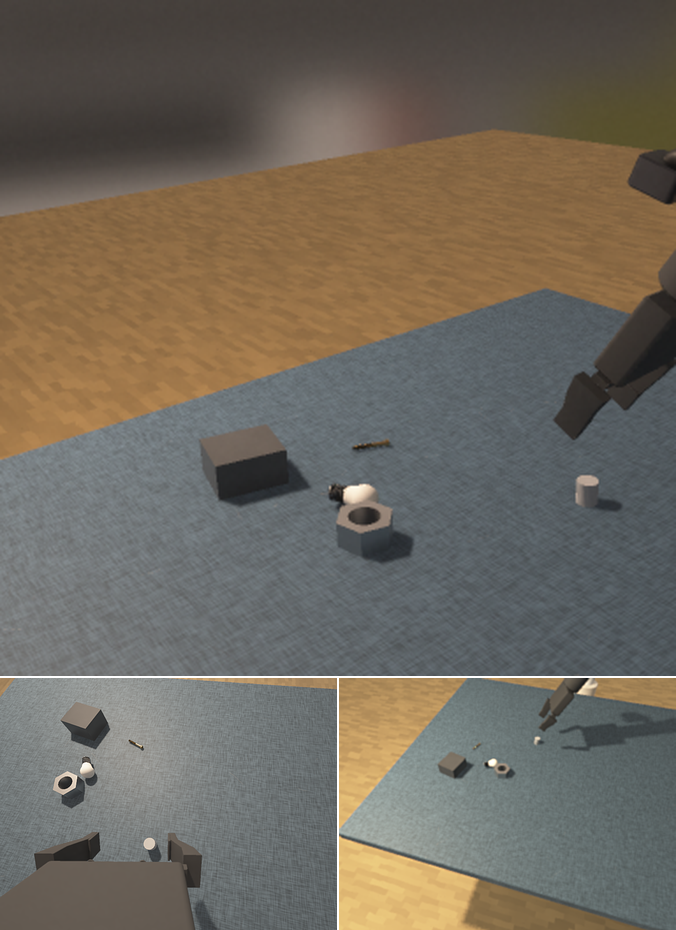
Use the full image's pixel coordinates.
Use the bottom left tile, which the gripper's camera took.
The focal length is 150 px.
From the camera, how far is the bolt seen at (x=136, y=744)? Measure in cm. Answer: 28.9 cm
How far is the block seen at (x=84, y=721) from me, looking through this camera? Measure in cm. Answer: 28.2 cm
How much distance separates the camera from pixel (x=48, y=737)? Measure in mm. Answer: 315 mm
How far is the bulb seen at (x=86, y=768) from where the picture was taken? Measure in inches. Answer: 10.1 in
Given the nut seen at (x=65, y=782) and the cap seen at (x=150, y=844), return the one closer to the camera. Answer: the cap
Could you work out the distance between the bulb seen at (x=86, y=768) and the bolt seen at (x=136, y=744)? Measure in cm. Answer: 9.9 cm
